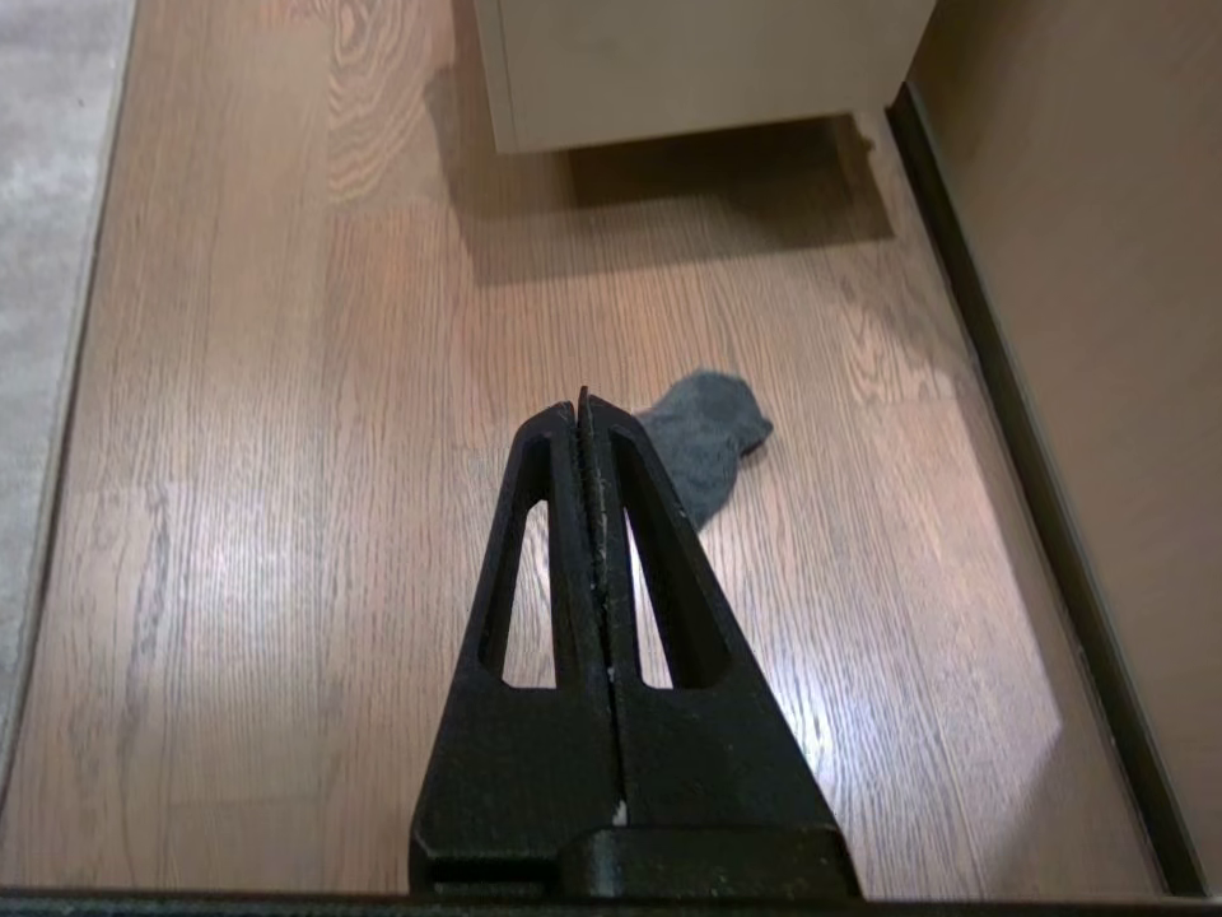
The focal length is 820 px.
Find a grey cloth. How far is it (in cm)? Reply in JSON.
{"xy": [709, 424], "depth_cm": 71.2}
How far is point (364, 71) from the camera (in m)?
1.007
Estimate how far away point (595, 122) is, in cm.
76.4
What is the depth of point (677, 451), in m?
0.708
